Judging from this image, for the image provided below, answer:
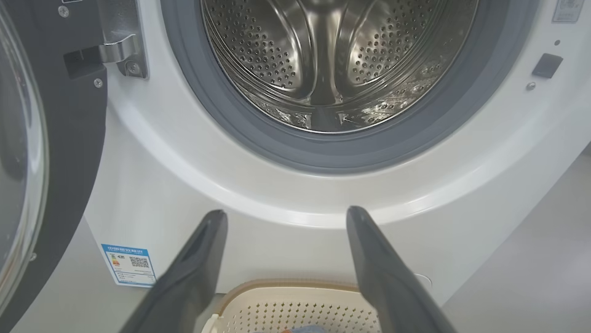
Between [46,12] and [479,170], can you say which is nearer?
[46,12]

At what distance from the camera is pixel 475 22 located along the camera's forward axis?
0.312 m

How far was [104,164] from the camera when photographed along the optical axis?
0.328 meters

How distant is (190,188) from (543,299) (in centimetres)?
70.3

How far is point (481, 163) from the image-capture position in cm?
35.5

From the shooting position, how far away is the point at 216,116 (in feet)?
1.052

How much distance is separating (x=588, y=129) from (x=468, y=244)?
0.204m

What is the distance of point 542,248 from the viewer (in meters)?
0.698

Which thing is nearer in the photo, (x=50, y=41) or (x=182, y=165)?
(x=50, y=41)

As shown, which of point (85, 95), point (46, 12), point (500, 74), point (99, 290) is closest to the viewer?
point (46, 12)

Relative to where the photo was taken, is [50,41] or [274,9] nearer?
[50,41]

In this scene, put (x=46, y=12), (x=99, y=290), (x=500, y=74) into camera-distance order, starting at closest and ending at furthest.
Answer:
(x=46, y=12) < (x=500, y=74) < (x=99, y=290)

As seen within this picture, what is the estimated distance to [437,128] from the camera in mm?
336

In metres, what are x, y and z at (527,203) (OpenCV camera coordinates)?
(0.298, 0.048, 0.383)

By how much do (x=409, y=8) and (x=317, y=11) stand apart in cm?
17.4

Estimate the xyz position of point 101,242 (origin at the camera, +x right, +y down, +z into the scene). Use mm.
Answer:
(-266, 105, 409)

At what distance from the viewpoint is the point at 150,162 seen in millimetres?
331

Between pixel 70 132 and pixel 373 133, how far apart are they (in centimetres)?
32.1

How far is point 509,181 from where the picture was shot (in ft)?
1.176

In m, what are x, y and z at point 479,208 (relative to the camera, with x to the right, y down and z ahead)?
(0.235, 0.054, 0.385)

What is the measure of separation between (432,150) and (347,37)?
1.065 ft

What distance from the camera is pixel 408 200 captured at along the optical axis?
39.0 cm

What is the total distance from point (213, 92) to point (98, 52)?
0.342 ft
